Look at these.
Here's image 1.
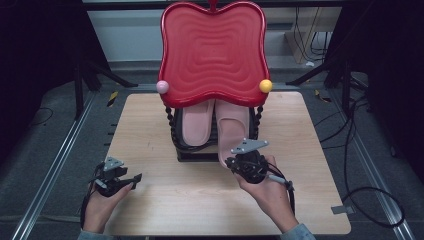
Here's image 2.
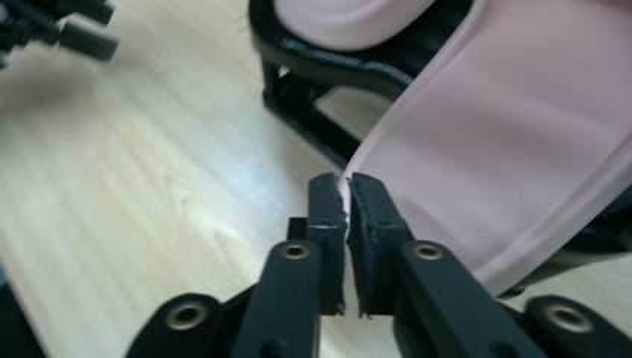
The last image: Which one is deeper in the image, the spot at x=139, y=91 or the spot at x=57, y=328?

The spot at x=139, y=91.

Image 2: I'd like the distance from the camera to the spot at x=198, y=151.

29.0 cm.

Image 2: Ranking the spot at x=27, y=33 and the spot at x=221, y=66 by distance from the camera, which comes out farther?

The spot at x=221, y=66.

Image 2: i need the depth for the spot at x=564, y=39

14.2 cm.

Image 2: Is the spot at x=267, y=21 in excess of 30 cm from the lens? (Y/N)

N.

